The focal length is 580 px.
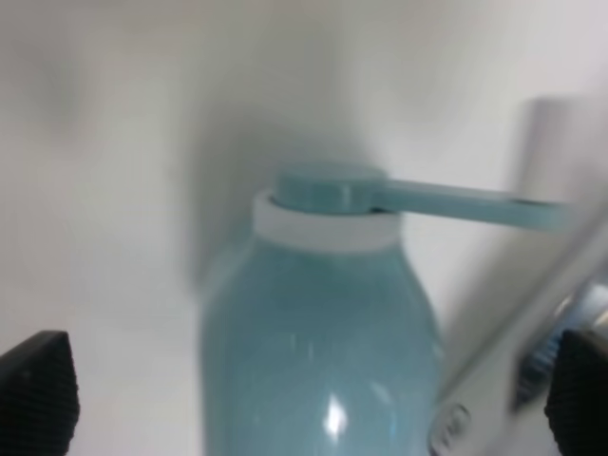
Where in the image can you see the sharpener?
[318, 332]

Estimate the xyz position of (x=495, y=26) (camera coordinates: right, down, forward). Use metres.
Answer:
(0.055, -0.059, 0.170)

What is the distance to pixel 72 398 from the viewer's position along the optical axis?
0.118m

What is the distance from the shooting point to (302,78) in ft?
0.562

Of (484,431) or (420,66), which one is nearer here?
(420,66)

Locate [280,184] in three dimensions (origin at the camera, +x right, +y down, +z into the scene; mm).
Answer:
(-8, -14, 181)

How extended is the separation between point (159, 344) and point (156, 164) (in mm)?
64

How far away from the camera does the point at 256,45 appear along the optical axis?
0.167 meters

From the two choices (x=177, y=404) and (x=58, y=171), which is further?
(x=177, y=404)

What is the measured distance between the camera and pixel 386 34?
16.8 cm

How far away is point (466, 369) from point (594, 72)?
0.106 m

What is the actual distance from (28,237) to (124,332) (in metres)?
0.044

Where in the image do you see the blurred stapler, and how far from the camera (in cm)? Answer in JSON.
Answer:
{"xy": [541, 314], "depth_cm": 19.7}

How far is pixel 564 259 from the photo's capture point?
196mm

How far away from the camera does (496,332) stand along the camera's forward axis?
0.204 metres

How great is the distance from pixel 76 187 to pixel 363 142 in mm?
90

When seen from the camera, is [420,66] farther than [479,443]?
No

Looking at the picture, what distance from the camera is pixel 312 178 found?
176 millimetres

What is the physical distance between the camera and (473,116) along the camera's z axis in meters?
0.179
